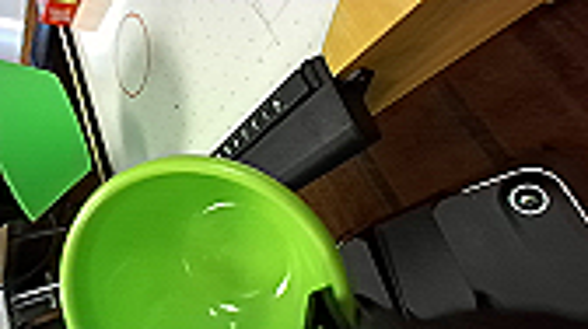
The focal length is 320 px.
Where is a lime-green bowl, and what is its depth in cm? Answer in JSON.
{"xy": [197, 250], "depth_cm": 15.6}
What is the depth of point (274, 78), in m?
0.29
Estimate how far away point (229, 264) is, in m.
0.16
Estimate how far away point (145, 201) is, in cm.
13.7
